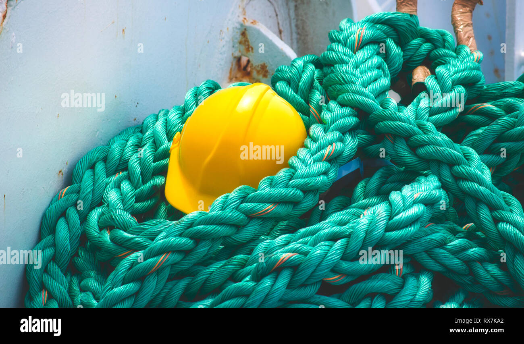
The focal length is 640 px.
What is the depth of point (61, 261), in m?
1.04
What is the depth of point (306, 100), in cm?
120.4
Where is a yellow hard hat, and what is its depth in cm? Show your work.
Pixel: (231, 144)
Endpoints: (165, 193), (289, 104)
Size in pixels = √((289 - 165)² + (193 - 104)²) = 153 px
Actual size ≈ 26.0 cm
Depth = focal length × actual size / size in pixels = 640 × 26.0 / 153 = 108.8 cm
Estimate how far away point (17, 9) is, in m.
0.98
